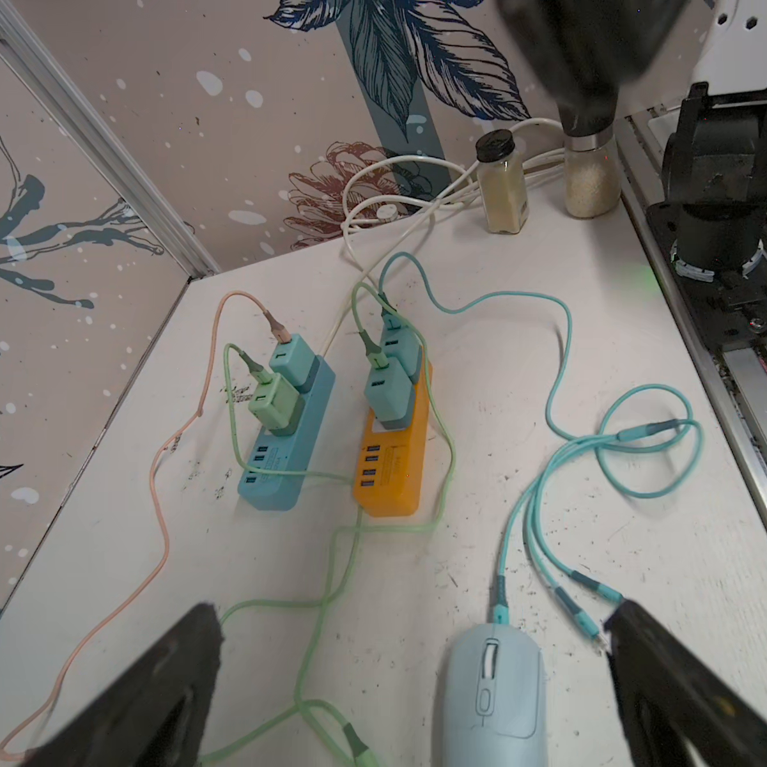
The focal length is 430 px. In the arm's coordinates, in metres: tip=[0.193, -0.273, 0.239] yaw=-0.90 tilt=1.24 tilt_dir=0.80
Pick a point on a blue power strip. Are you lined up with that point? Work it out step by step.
Blue power strip: pixel (271, 491)
Going straight down, the gripper lands at: (551, 729)
Offset right in the picture ≈ -0.210 m
Offset up in the picture ≈ 0.168 m
Picture right, in the arm's axes = (cos(yaw), sin(yaw)) = (cos(-0.90), sin(-0.90)) = (0.622, -0.783)
Picture up, in the arm's axes = (-sin(yaw), cos(yaw)) = (0.783, 0.622)
Move = offset right × picture right + offset up × picture up = -0.210 × (0.622, -0.783) + 0.168 × (0.783, 0.622) = (0.001, 0.269) m
New position = tip + move = (0.193, -0.273) + (0.001, 0.269) = (0.194, -0.004) m
Distance to move = √(0.001² + 0.269²) = 0.269 m
Lined up (within 0.02 m)? 0.269 ≥ 0.02, so no
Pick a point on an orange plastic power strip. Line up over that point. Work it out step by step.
Orange plastic power strip: pixel (387, 470)
Going straight down, the gripper lands at: (551, 729)
Offset right in the picture ≈ -0.096 m
Offset up in the picture ≈ 0.164 m
Picture right, in the arm's axes = (cos(yaw), sin(yaw)) = (cos(-0.90), sin(-0.90)) = (0.622, -0.783)
Picture up, in the arm's axes = (-sin(yaw), cos(yaw)) = (0.783, 0.622)
Move = offset right × picture right + offset up × picture up = -0.096 × (0.622, -0.783) + 0.164 × (0.783, 0.622) = (0.069, 0.177) m
New position = tip + move = (0.193, -0.273) + (0.069, 0.177) = (0.262, -0.096) m
Distance to move = √(0.069² + 0.177²) = 0.190 m
Already lined up (within 0.02 m)? 0.190 ≥ 0.02, so no
